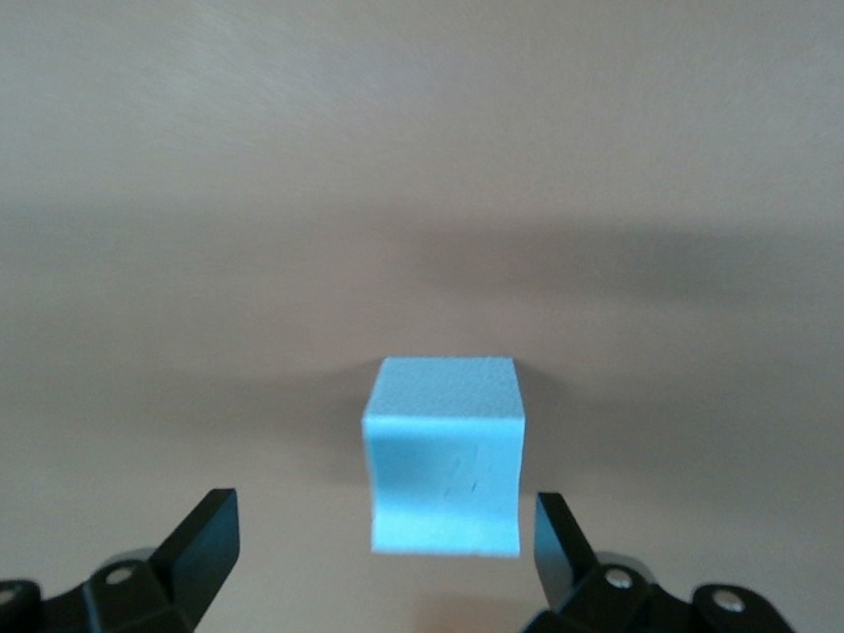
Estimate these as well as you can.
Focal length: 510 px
1. Does the hand's line of travel pass the blue block at a distance of 4.8 cm or less? Yes or no?
yes
2. If we only count the gripper's forward direction, how far is the blue block from the fingertips? (in cm)
2.6 cm
